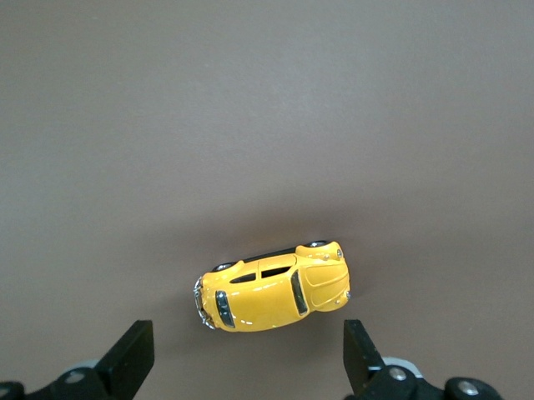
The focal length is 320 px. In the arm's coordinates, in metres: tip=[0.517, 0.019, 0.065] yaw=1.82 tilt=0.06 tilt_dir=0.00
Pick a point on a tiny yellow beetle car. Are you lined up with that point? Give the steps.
Tiny yellow beetle car: at (264, 292)
Where the gripper would land: (254, 291)
Gap right in the image ≈ 0.007 m
Gap up in the image ≈ -0.001 m
Image right, in the arm's axes = (cos(yaw), sin(yaw)) = (cos(1.82), sin(1.82)) = (-0.247, 0.969)
Image up, in the arm's axes = (-sin(yaw), cos(yaw)) = (-0.969, -0.247)
Move = gap right × image right + gap up × image up = 0.007 × (-0.247, 0.969) + (-0.001) × (-0.969, -0.247) = (-0.001, 0.007) m
New position = tip + move = (0.517, 0.019) + (-0.001, 0.007) = (0.516, 0.026) m
Distance to move = √((-0.001)² + 0.007²) = 0.007 m
Lined up (within 0.02 m)? 0.007 < 0.02, so yes
